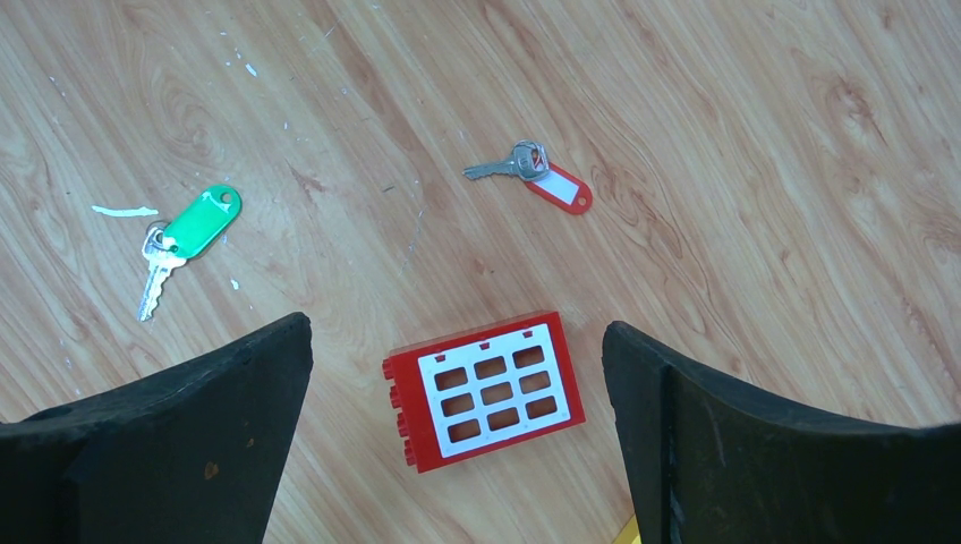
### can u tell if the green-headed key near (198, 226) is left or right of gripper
Left.

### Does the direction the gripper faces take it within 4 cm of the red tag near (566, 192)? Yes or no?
No.

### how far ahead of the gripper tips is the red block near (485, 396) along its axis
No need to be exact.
Approximately 3 cm.

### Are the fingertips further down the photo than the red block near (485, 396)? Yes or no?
No.

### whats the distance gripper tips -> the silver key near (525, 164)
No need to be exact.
Approximately 18 cm.

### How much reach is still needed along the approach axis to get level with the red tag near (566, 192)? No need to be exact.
Approximately 15 cm.

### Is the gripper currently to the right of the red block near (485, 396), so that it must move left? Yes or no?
No.

